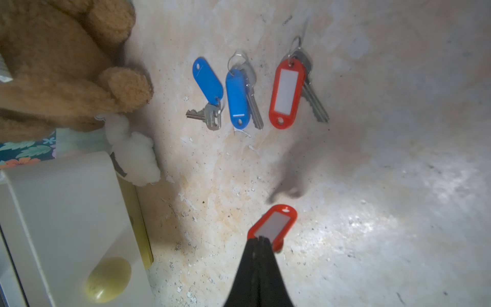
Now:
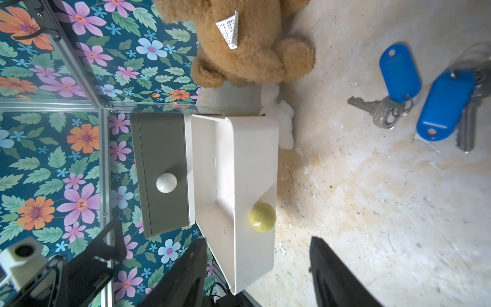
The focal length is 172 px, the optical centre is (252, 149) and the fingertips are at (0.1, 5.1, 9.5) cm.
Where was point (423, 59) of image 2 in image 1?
[216, 67]
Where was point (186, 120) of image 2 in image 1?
out of view
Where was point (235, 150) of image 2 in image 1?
[24, 212]
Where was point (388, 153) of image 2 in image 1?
[226, 150]
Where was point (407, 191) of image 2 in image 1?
[247, 177]
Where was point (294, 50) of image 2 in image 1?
[121, 77]
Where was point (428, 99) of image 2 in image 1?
[228, 96]
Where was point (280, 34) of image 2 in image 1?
[107, 65]
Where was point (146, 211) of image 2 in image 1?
out of view
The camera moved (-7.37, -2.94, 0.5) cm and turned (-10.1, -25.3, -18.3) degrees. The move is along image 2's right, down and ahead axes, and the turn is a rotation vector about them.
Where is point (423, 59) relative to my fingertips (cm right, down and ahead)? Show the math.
Same point in image 1: (216, 67)
Lens distortion: small
Without the rotation = (216, 67) rotated by (10.1, 25.3, 18.3) degrees = (330, 26)
Disparity in x = 330 − 423 = -93 px
Pixels from centre = 330 − 252 = 78 px
Depth = (focal length × move right − pixels from centre × move ahead) / disparity = (172 × (-7.37) − 78 × 0.5) / (-93) = (-1267.64 − 39) / (-93) = -1306.64 / (-93) = 14.0 cm
Right of the camera ≈ 13.9 cm
Down from the camera ≈ -6.9 cm
Offset = (right, down, depth) − fingertips = (13.9, -6.9, 14.0) − (0.1, 5.1, 9.5) = (13.8, -12.0, 4.5) cm
Between the fingers? no
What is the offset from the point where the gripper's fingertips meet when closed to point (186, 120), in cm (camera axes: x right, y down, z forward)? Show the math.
Same point in image 1: out of view, so can't triangulate
Estimated depth ≈ 27.6 cm
Right of the camera ≈ -10.8 cm
Down from the camera ≈ -4.4 cm
Offset = (right, down, depth) − fingertips = (-10.8, -4.4, 27.6) − (0.1, 5.1, 9.5) = (-10.9, -9.5, 18.1) cm
Between the fingers? no
